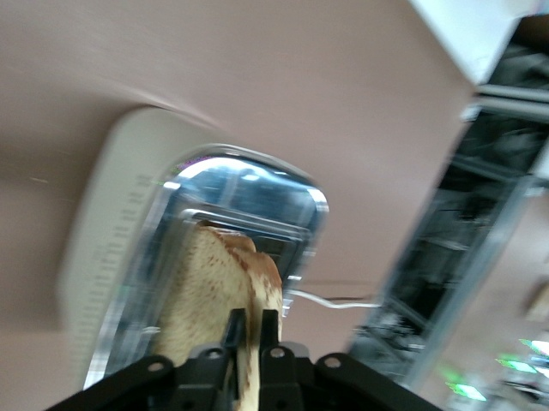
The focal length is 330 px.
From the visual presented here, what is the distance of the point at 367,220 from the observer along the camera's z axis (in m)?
0.644

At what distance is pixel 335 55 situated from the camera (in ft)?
1.476

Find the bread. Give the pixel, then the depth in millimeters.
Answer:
(212, 295), 182 millimeters

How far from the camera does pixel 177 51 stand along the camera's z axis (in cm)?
33.7

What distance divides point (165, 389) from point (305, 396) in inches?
1.78

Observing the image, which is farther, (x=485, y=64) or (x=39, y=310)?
(x=485, y=64)

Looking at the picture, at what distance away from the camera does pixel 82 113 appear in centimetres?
31.1

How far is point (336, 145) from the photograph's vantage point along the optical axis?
20.40 inches

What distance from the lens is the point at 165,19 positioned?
32.0 cm

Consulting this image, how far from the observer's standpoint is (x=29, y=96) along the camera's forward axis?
284mm

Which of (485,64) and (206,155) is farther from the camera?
(485,64)

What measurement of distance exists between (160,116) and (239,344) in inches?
8.83

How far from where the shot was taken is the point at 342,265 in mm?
656

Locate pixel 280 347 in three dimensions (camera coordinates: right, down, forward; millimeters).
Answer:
(2, 51, 120)

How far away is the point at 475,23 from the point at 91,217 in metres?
0.699

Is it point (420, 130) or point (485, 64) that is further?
point (485, 64)

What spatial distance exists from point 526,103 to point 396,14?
31.7 centimetres

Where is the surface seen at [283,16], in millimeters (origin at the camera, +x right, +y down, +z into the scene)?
(8, -224, 387)
